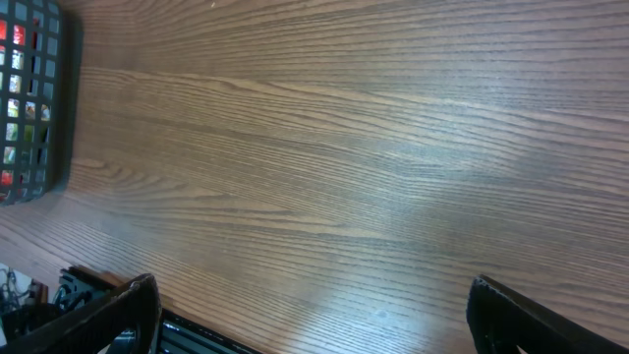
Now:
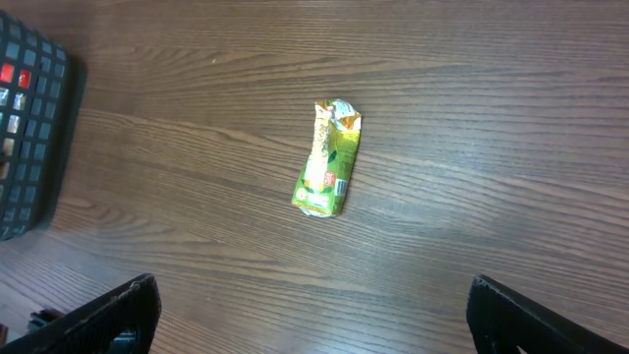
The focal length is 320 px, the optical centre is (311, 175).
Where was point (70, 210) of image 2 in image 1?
[83, 171]
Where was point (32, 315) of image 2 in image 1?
[62, 271]
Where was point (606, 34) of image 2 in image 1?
out of view
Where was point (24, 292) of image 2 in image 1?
[51, 251]
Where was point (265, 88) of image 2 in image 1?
[270, 31]
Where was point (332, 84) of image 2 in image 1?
[341, 20]
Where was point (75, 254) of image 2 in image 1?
[93, 213]
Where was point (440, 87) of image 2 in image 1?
[462, 15]
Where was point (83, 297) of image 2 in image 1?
[105, 254]
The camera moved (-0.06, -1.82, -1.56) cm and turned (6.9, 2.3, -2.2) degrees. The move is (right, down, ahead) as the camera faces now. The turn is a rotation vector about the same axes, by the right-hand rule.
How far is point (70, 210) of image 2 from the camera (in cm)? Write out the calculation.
Same point in image 1: (83, 171)
Lens distortion: small
Without the rotation = (83, 171) rotated by (-6.9, -2.3, 2.2) degrees = (62, 201)
Shift in y = 201 - 210 = -9 px, too small to triangulate
Depth ~ 56.8 cm
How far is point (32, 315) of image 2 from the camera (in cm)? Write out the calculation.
Same point in image 1: (62, 271)
Lens distortion: small
Without the rotation = (62, 271) rotated by (-6.9, -2.3, 2.2) degrees = (24, 308)
Shift in x = 24 - 32 = -8 px, too small to triangulate
Depth ~ 55.2 cm
